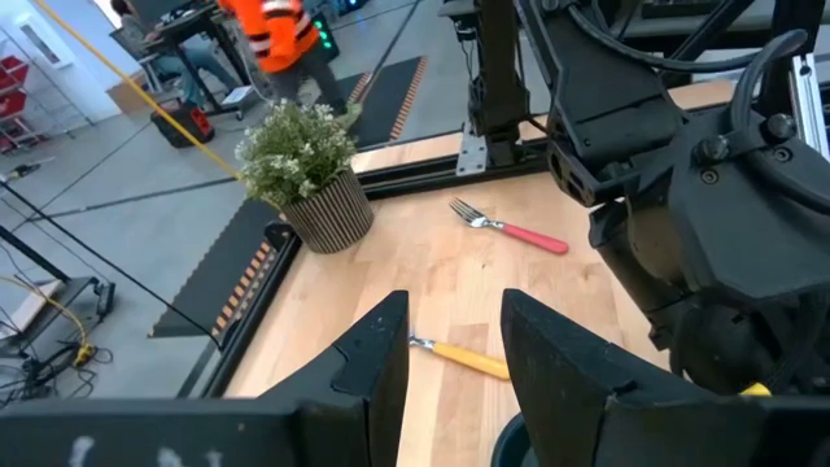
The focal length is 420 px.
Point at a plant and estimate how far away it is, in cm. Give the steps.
Position in the image: (295, 151)
Endpoints: (244, 182), (335, 121)
Size in pixels = √((335 − 244)² + (182 − 121)²) = 110 px
True size ≈ 16.0 cm
Distance from the camera = focal length × true size ÷ size in pixels = 420 × 16.0 ÷ 110 = 61.1 cm
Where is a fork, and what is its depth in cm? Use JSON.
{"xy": [471, 214], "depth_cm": 64.3}
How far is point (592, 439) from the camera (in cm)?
6.2
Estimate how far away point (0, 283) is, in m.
2.852
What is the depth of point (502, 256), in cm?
56.4
